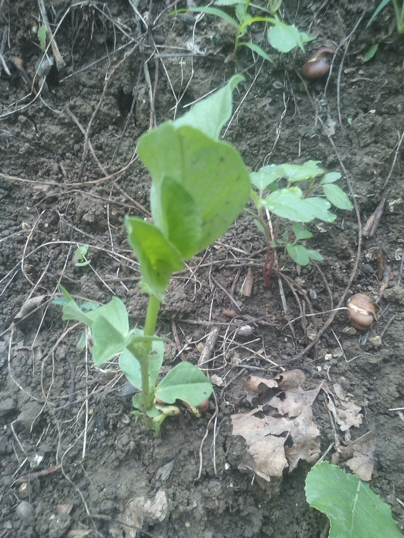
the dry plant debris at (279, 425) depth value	24.1 centimetres
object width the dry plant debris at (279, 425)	5.0 centimetres
